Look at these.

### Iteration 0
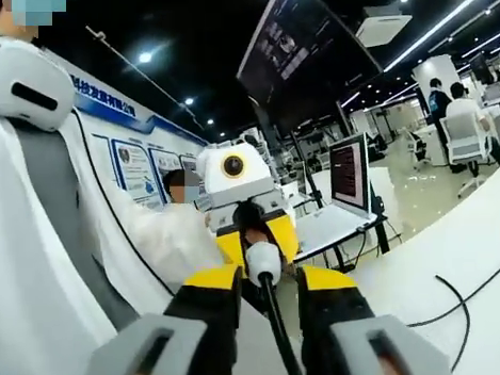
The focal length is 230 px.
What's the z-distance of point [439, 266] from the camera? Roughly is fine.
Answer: 0.4 meters.

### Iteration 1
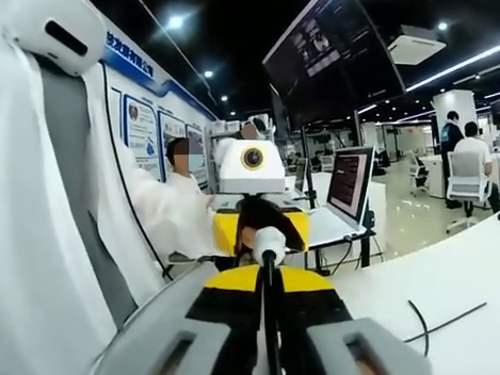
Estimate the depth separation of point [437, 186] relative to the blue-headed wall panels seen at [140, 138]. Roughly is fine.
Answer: 1.0 meters.
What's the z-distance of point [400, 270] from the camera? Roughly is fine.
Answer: 0.5 meters.
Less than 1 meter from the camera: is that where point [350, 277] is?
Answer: Yes.
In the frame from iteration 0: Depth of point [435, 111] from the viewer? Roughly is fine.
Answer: 2.2 meters.
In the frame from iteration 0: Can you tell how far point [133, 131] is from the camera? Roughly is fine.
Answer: 2.1 meters.
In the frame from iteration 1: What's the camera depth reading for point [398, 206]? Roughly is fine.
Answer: 3.3 meters.
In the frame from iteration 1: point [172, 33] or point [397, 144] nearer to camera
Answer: Point [172, 33].
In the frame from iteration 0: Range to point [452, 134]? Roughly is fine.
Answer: 1.6 meters.
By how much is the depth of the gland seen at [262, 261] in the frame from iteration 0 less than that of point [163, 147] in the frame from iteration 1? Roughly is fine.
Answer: 2.3 meters.
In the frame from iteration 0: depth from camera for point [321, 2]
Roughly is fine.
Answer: 0.4 meters.
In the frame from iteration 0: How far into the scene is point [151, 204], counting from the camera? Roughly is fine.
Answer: 2.1 meters.
